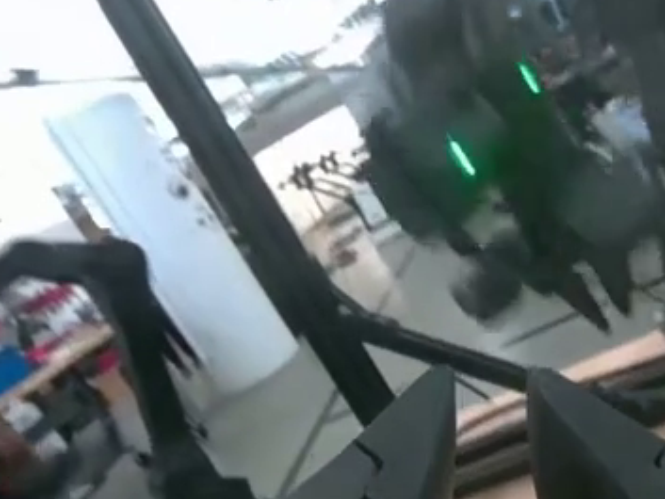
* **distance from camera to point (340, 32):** 14.3 ft
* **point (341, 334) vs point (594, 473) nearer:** point (594, 473)
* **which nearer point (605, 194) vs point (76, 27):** point (605, 194)
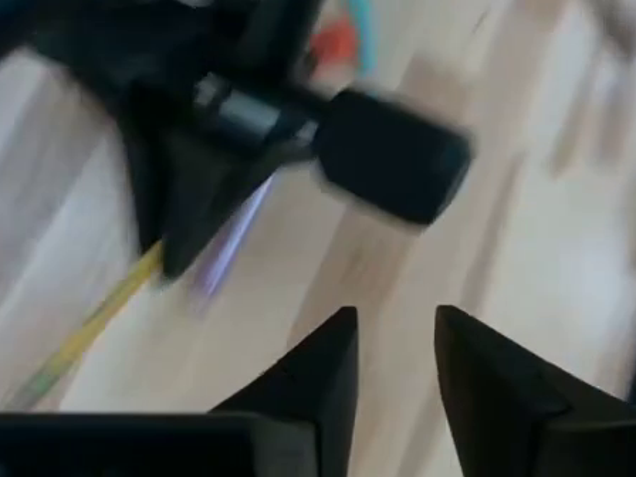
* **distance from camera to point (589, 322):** 1.0 ft
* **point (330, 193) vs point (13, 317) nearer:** point (13, 317)
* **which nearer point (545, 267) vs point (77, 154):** point (77, 154)
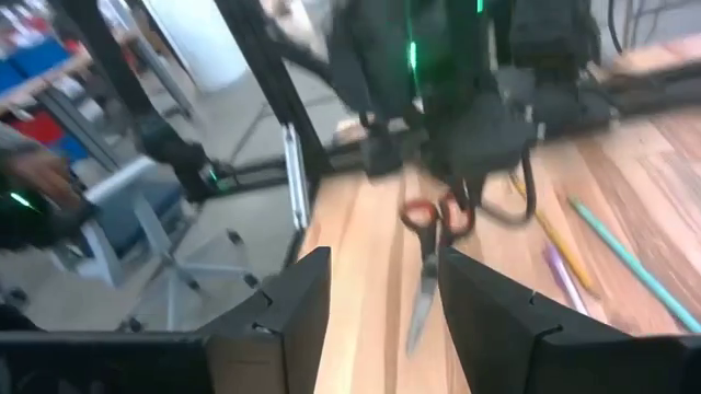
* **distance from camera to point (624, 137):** 1.4 ft
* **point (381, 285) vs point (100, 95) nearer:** point (381, 285)
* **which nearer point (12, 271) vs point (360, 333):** point (360, 333)
